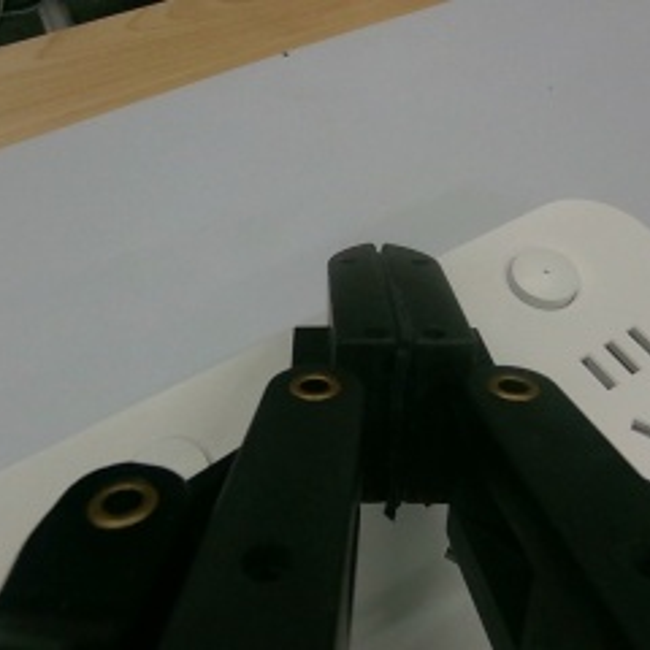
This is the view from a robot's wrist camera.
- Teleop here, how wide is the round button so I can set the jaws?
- 1.5 centimetres
